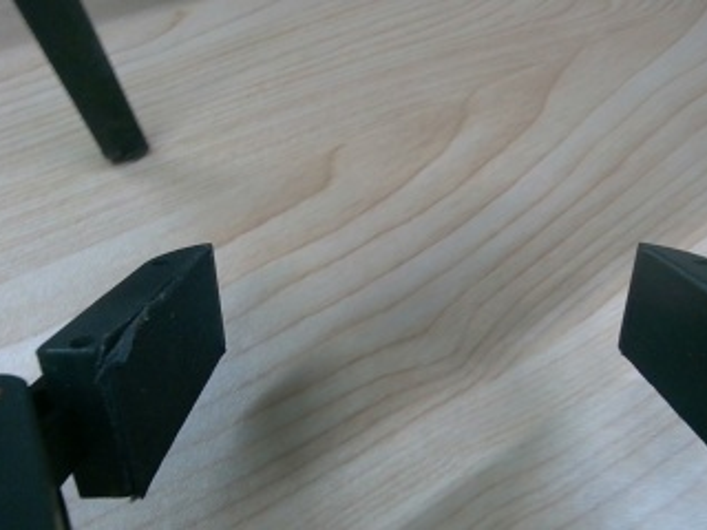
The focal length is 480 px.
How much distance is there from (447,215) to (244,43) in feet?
0.492

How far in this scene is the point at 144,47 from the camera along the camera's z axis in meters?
0.257

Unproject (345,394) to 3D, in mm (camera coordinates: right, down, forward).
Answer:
(-2, 45, 169)

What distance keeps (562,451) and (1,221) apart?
9.29 inches

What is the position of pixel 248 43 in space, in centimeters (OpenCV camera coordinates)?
(-5.6, -11.9, 26.1)

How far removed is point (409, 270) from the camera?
0.624 feet

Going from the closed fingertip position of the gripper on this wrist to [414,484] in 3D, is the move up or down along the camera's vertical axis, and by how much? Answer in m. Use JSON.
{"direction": "down", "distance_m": 0.065}

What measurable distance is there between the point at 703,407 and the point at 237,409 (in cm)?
13.7

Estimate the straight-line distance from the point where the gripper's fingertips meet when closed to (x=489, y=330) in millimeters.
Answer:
77

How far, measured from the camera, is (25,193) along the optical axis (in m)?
0.212

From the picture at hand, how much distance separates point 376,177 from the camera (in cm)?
21.3

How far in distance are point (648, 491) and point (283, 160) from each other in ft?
0.626

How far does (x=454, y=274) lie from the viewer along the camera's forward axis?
19.0 centimetres

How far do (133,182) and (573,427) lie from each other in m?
0.203

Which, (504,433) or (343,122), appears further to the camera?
(343,122)

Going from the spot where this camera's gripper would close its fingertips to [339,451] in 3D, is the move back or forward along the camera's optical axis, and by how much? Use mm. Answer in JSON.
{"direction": "forward", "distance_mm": 49}

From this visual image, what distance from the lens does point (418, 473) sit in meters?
0.157

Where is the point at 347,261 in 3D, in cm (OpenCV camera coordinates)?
(-0.2, -0.1, 19.3)

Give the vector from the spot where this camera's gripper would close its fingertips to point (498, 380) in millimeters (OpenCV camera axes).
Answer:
(36, 34, 57)

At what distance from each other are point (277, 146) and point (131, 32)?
11.7cm

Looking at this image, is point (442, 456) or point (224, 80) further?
point (224, 80)

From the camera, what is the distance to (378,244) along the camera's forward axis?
0.196m

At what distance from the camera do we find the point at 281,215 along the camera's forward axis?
0.204 meters

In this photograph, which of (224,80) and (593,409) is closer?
(593,409)

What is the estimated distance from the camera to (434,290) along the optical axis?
0.186 meters
